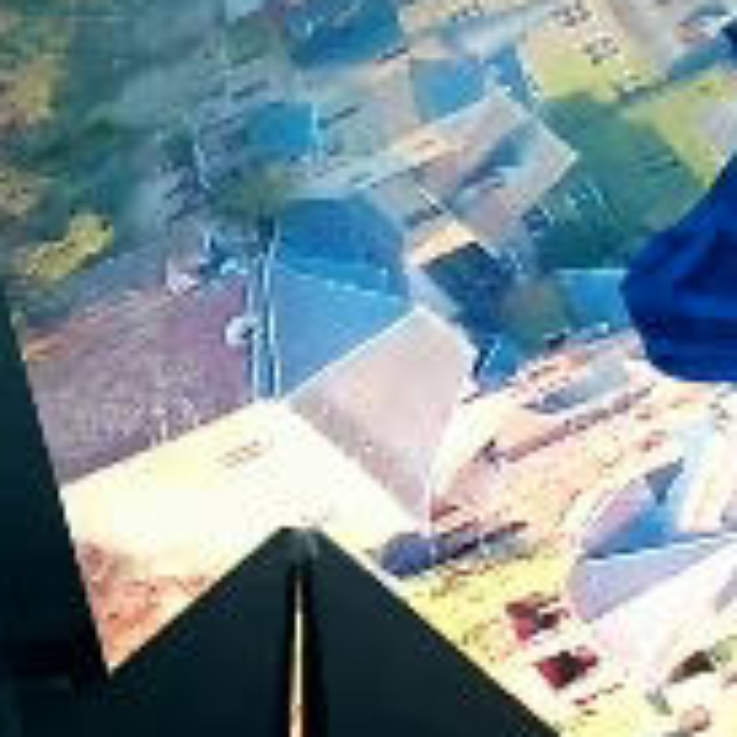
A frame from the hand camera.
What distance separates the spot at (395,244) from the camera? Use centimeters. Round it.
About 54 cm
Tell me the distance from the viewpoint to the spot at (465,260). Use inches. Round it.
About 21 in
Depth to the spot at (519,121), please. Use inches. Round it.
About 22 in
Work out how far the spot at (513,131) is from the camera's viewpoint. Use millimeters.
About 565 mm
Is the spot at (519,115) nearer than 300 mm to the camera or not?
No
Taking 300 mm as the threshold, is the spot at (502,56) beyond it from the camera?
Yes
